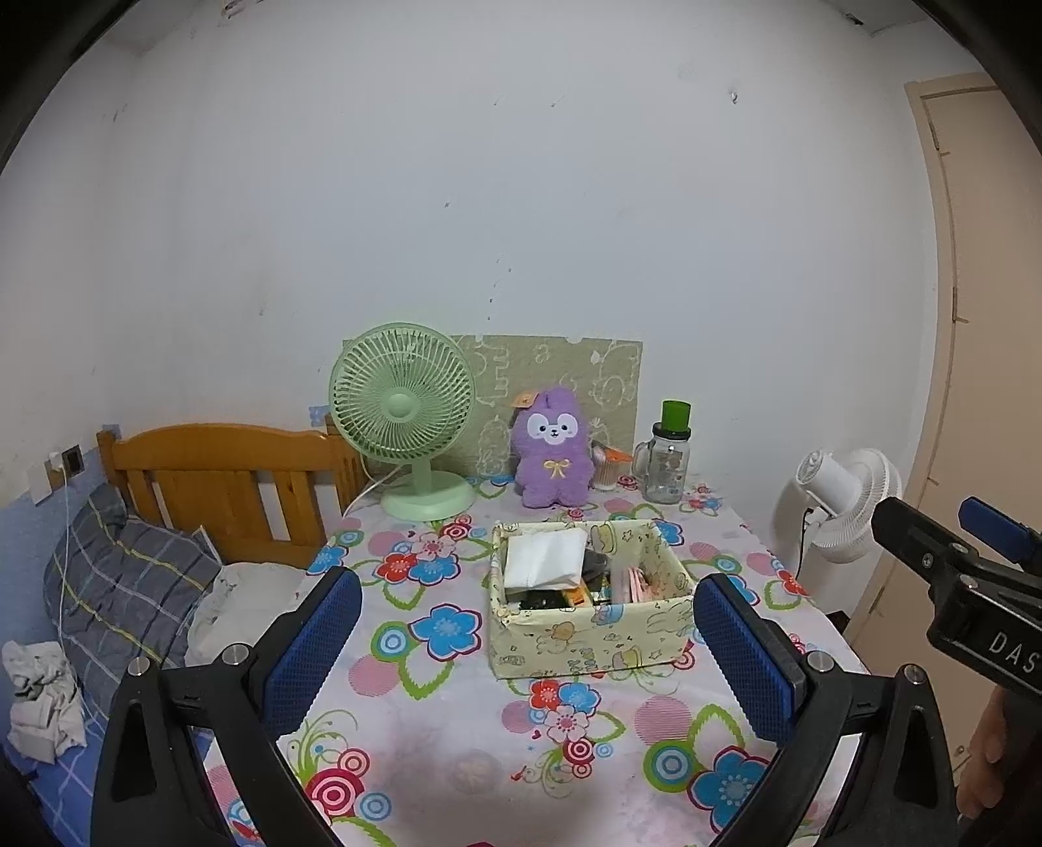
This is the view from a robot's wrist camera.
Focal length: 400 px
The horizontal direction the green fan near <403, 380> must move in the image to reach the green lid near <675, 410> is right.
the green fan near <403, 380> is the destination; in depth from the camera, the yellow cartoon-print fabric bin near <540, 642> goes farther
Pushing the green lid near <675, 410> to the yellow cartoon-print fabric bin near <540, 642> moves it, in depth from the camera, closer
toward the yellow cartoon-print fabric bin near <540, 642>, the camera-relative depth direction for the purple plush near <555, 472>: closer
